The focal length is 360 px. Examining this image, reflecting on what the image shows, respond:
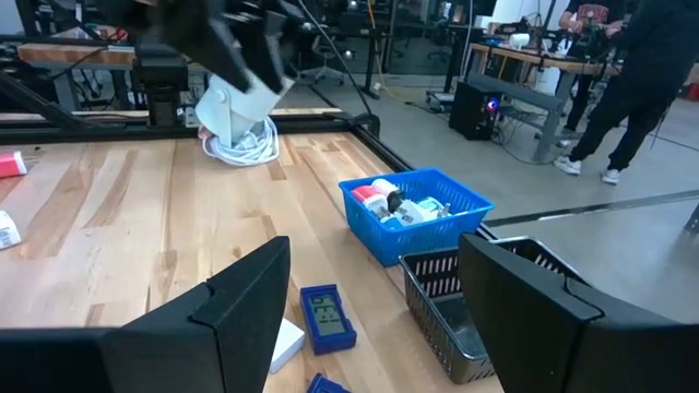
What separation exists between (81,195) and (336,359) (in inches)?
16.20

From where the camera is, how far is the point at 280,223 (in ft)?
1.470

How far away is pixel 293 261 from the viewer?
0.385 meters

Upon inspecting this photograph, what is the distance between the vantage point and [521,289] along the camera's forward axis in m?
0.073

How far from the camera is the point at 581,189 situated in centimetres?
267.9

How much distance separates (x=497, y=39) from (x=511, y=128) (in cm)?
103.9

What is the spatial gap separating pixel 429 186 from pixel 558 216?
7.238 ft

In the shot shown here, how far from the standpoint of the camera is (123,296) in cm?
32.1

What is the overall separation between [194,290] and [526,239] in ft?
1.172

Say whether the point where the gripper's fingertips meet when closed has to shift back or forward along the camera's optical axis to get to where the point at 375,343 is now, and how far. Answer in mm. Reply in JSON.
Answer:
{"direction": "forward", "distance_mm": 190}

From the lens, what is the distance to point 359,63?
4.461 metres

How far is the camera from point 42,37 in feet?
4.765

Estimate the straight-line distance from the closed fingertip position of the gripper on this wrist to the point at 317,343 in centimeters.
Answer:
20.0

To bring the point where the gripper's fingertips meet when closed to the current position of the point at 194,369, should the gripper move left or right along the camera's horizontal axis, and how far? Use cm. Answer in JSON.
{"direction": "left", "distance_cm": 3.4}

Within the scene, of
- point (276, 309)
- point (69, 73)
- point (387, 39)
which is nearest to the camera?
point (276, 309)

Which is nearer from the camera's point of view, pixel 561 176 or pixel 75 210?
pixel 75 210

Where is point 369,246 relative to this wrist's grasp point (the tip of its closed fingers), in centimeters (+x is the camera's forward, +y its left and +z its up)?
(29.9, -1.4, -3.8)

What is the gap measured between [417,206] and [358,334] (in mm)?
168

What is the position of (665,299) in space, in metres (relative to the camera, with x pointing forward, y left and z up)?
(1.653, -1.490, -0.485)

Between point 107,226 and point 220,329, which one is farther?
point 107,226

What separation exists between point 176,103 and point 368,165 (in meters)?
0.369

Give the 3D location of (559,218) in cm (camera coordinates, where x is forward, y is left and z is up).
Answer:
(228.2, -136.6, -14.5)

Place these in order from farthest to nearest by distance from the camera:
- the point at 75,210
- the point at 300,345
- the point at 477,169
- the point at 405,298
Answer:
the point at 477,169 > the point at 75,210 > the point at 405,298 > the point at 300,345

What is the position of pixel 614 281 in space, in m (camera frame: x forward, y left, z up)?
(1.749, -1.322, -0.421)

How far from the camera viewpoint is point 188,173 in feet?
1.812

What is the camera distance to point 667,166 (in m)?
3.298
